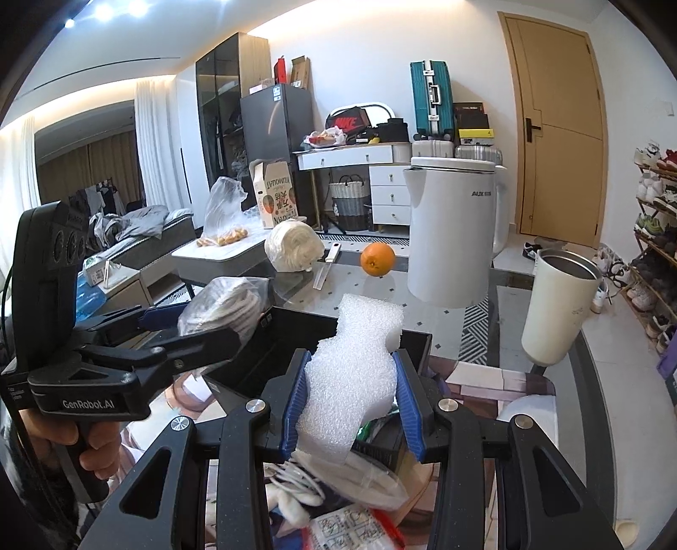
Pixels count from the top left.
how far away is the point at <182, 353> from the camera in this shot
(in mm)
About 109 millimetres.
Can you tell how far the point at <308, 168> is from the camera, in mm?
Around 2022 millimetres.
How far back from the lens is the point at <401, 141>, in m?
It's about 1.675 metres away.
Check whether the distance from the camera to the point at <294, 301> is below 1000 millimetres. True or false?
True
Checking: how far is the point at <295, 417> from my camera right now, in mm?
81 millimetres.
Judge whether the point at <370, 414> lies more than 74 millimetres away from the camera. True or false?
True
